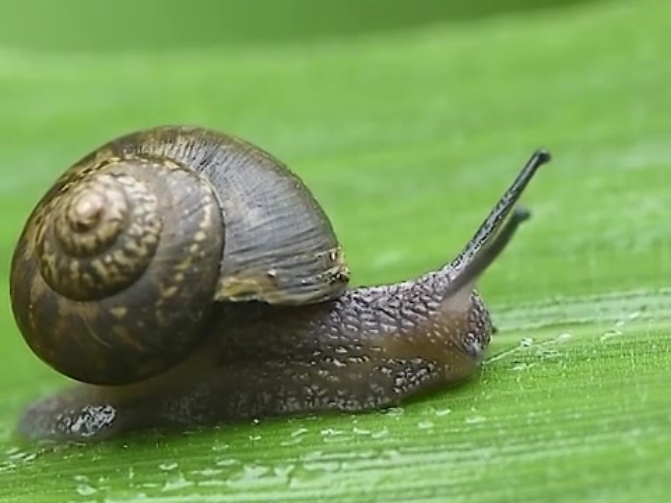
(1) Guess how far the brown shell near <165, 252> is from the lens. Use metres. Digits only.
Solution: 0.101
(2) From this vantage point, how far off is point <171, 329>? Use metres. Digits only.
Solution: 0.101
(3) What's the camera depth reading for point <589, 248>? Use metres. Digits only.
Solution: 0.109
